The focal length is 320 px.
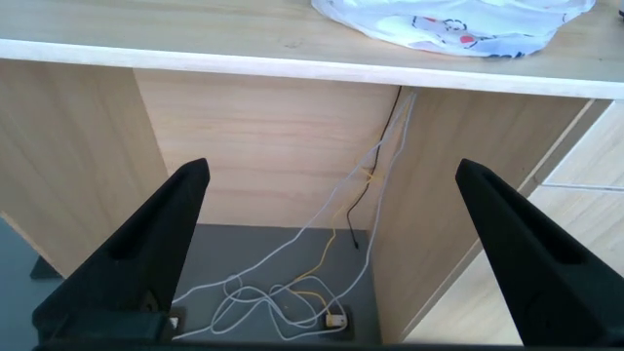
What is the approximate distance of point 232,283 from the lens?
1.196m

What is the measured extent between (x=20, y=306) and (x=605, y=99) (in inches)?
61.35

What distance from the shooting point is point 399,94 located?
35.98 inches

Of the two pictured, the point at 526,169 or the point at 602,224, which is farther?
the point at 602,224

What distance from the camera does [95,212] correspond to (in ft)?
2.512

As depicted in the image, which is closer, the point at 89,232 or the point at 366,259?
the point at 89,232

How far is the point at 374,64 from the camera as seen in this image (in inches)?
13.13

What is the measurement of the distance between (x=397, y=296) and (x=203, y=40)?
88.0 cm

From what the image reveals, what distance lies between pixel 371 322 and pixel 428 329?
31.5 centimetres

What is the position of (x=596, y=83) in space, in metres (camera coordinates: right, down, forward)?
(0.298, -0.108, 0.347)

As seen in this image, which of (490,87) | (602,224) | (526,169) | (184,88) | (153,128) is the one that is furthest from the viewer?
(153,128)

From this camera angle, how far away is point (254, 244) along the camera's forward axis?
1293 millimetres

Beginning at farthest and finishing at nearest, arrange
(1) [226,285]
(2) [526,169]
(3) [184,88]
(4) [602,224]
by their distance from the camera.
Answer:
(1) [226,285], (3) [184,88], (4) [602,224], (2) [526,169]

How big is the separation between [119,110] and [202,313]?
0.702 m

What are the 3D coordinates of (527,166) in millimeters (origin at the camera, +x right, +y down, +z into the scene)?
(313, -29, 479)

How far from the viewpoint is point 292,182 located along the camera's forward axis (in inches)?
46.17

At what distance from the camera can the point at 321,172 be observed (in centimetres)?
113.5

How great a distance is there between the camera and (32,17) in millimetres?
361

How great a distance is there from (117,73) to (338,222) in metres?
0.899

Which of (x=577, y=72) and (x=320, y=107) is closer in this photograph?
(x=577, y=72)

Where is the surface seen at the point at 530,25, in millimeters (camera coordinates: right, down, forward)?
(243, -178, 365)

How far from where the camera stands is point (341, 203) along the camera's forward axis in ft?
4.105

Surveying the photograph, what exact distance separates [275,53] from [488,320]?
2.707 ft
